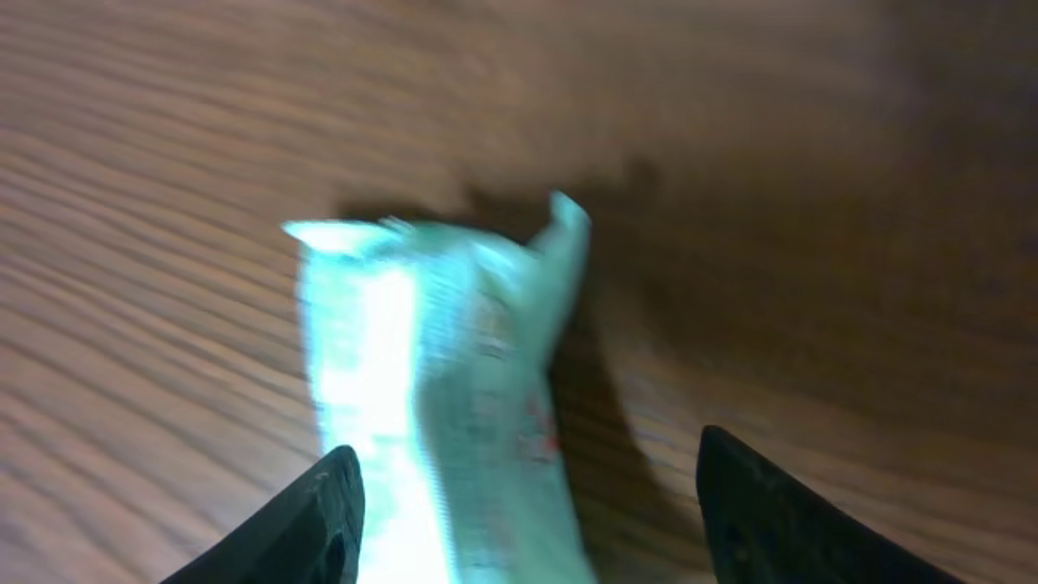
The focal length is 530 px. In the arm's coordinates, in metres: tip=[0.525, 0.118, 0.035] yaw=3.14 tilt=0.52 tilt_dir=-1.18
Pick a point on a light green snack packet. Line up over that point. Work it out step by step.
Light green snack packet: pixel (438, 302)
Spot straight below the gripper: (540, 445)
Gap right in the picture ≈ -0.021 m
Gap up in the picture ≈ 0.033 m
Picture right, in the arm's axes = (cos(yaw), sin(yaw)) = (cos(3.14), sin(3.14)) = (-1.000, 0.002)
Picture up, in the arm's axes = (-sin(yaw), cos(yaw)) = (-0.002, -1.000)
Move = gap right × picture right + gap up × picture up = -0.021 × (-1.000, 0.002) + 0.033 × (-0.002, -1.000) = (0.021, -0.033) m
Goal = tip + move = (0.525, 0.118) + (0.021, -0.033) = (0.546, 0.085) m
Length of the move = √(0.021² + (-0.033)²) = 0.039 m
Lined up to begin with (within 0.02 m)? 0.039 ≥ 0.02, so no
